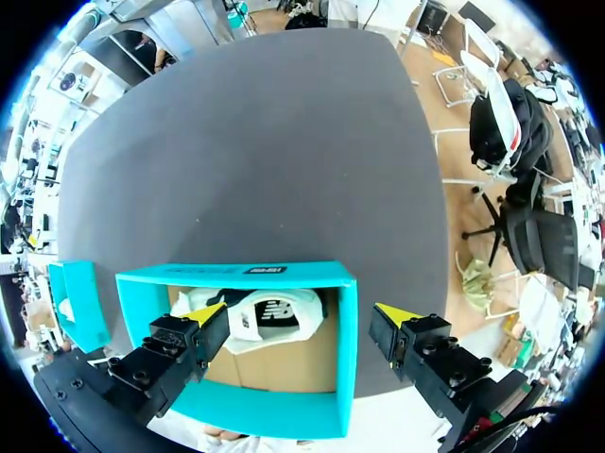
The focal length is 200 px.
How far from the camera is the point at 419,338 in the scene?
0.205 ft

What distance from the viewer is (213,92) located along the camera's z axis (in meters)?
0.36

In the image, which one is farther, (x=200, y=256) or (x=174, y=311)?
(x=200, y=256)

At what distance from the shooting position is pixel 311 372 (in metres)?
0.33

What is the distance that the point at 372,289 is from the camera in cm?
33.2

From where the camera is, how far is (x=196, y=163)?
1.183 ft

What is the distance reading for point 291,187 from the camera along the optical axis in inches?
13.59

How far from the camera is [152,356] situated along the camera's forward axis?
4.6cm

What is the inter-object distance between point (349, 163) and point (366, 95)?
0.17m

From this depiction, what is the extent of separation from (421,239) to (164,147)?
59.9 centimetres

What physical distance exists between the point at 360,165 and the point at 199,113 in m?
0.38

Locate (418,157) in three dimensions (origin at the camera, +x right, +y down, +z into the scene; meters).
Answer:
(0.233, -0.148, 0.329)

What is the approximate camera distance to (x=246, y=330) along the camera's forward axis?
0.24 metres

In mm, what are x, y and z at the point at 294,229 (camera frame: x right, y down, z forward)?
(-11, -2, 343)

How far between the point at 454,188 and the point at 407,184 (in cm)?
111.8

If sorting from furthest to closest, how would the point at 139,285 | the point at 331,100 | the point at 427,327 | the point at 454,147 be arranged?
1. the point at 454,147
2. the point at 331,100
3. the point at 139,285
4. the point at 427,327

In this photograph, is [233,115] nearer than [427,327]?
No

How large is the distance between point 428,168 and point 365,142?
0.463 ft

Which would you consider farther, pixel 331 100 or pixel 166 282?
pixel 331 100

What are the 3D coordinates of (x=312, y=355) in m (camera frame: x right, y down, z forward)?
(0.022, 0.239, 0.331)

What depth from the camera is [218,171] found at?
14.02 inches

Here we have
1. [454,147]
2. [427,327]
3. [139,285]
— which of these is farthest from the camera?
[454,147]

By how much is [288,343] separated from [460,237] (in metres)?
1.31
